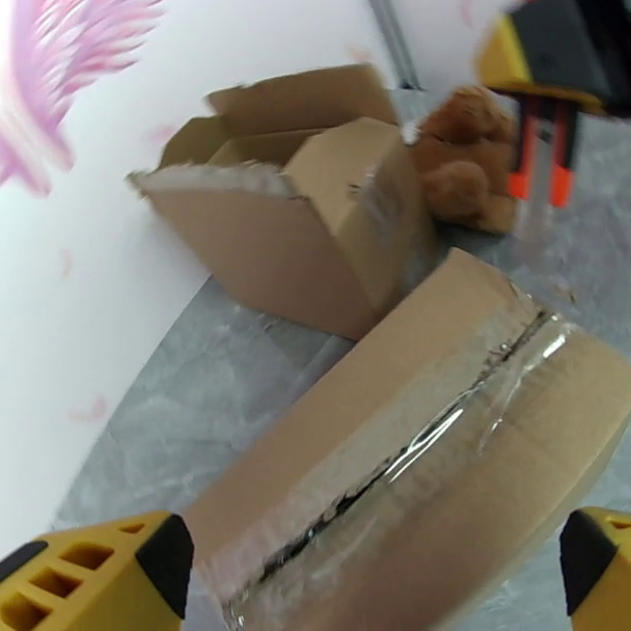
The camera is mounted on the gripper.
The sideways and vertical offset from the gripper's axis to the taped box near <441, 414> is 2.7 centimetres right and 4.2 centimetres down.
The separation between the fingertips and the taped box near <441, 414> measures 11.0 centimetres.
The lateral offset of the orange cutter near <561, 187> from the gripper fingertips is 8.5 centimetres right.
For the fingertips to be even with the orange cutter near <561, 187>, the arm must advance 13.7 centimetres.
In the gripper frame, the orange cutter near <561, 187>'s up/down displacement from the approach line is 5.7 centimetres up.
